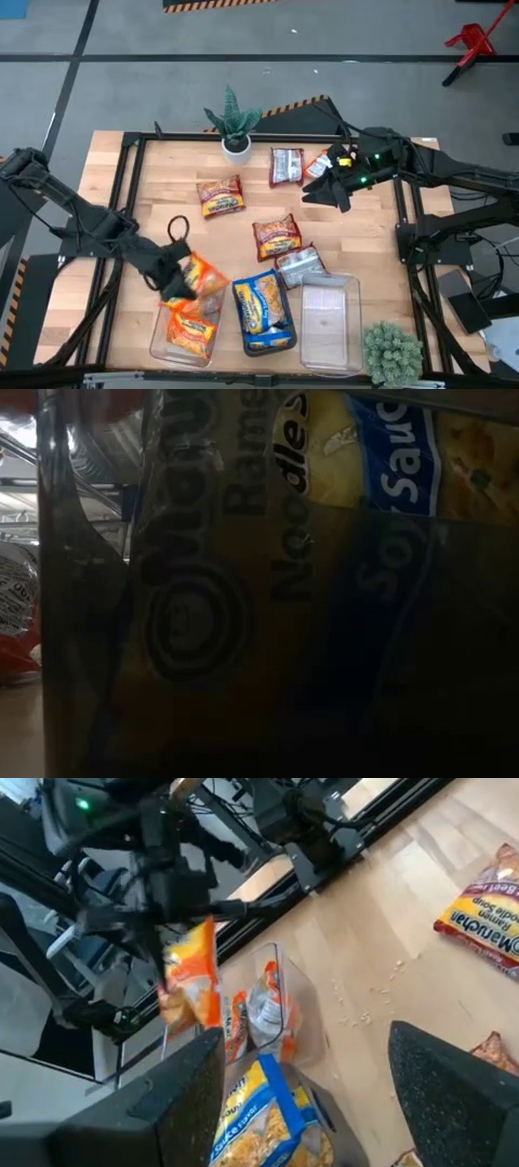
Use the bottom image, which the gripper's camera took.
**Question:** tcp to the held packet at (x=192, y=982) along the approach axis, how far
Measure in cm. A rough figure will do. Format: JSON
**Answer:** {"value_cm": 26}

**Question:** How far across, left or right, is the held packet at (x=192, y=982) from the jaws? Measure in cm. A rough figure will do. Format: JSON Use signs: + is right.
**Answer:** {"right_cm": -9}

